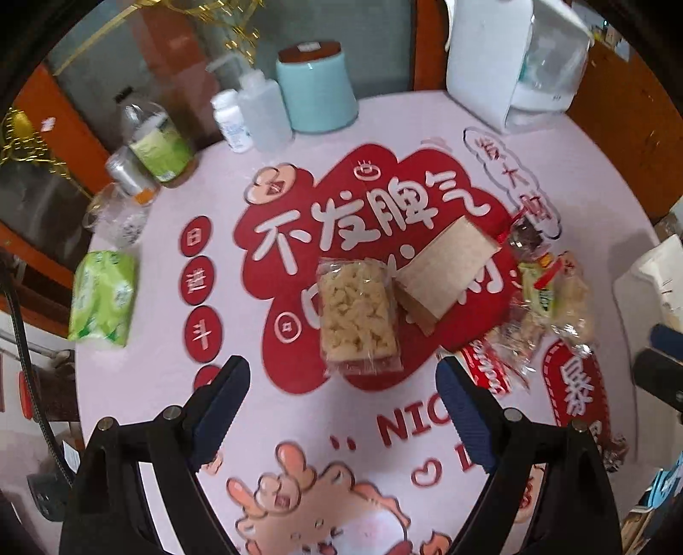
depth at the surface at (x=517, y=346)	18.6 cm.
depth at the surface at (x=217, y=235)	29.7 cm.
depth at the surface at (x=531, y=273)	22.1 cm.
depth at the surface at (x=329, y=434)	20.7 cm.
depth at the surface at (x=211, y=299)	26.6 cm.
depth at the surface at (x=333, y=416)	21.3 cm.
